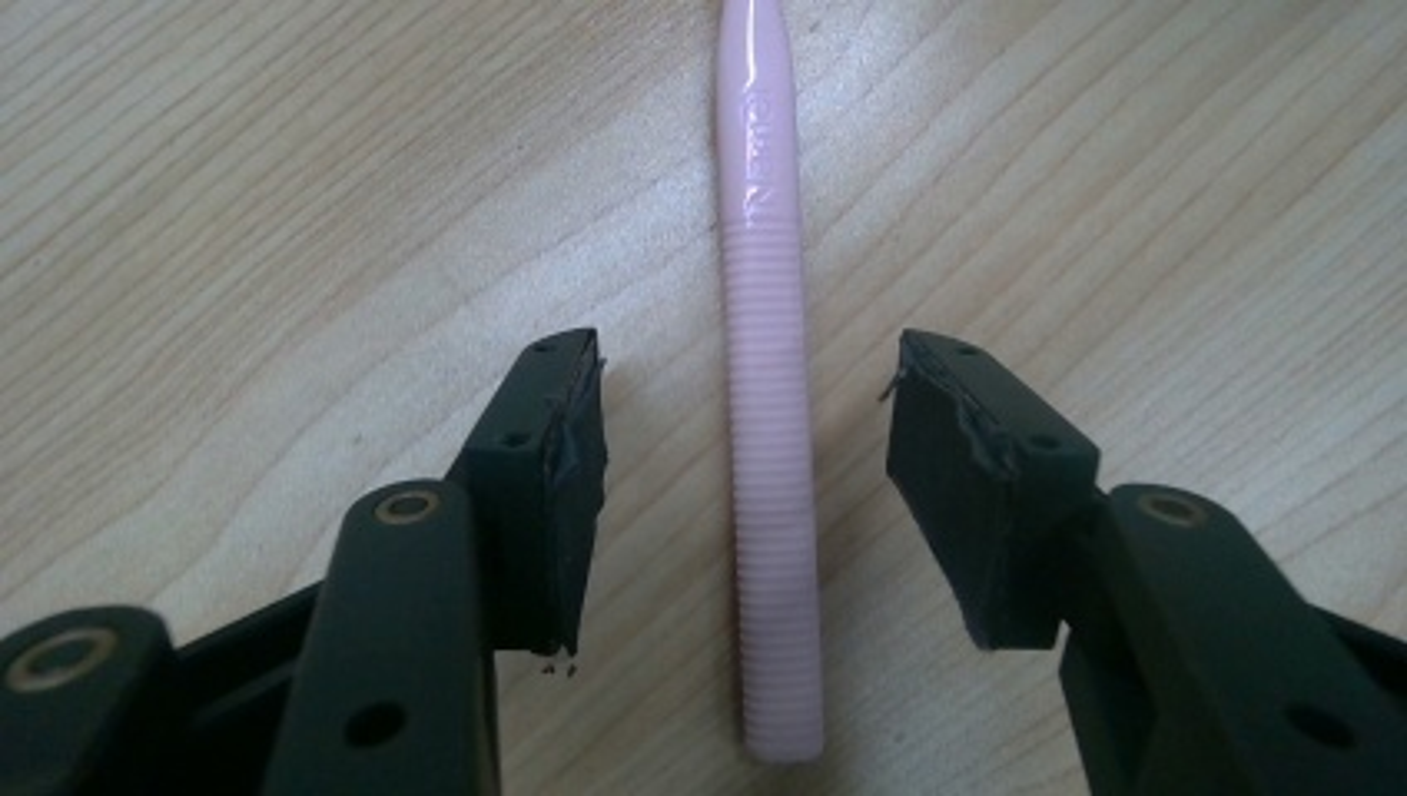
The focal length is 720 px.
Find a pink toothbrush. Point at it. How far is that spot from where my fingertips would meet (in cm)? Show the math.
Where the fingertips would meet: pixel (768, 439), depth ≈ 11.2 cm
Pink toothbrush: pixel (758, 207), depth ≈ 11.5 cm
Forward = object depth − fingertip depth = 11.5 − 11.2 = 0.3 cm
Right of the fingertips ≈ -0.1 cm
Down from the fingertips ≈ -3.7 cm
Straight-line distance = √(forward² + right² + down²) = √(0.3² + (-0.1)² + (-3.7)²) = 3.7 cm
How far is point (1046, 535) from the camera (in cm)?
7.4
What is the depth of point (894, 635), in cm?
12.1
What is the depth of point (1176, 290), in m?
0.126
